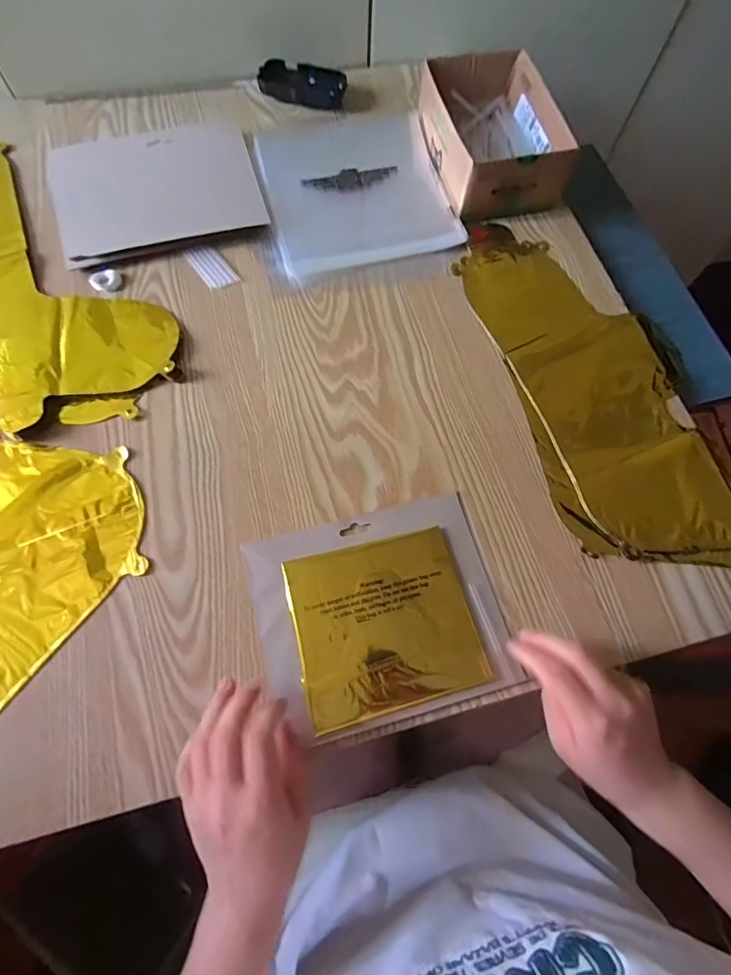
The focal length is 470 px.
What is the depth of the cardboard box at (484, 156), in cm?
56.0
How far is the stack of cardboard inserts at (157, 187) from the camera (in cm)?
53.8
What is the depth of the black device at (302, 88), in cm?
60.3
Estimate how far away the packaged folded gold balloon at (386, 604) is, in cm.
38.4
